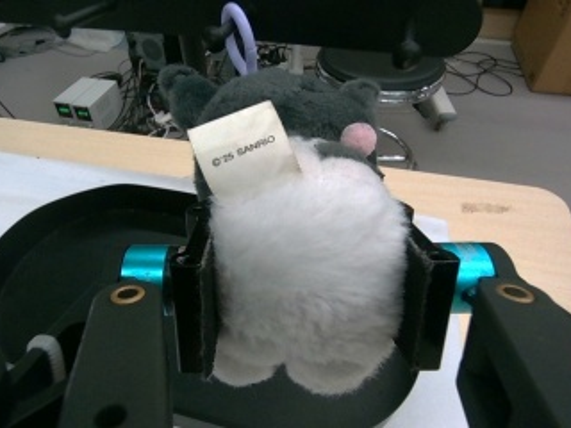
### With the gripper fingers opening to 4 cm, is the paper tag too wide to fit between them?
No.

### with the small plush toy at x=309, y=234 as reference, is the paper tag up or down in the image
Up.

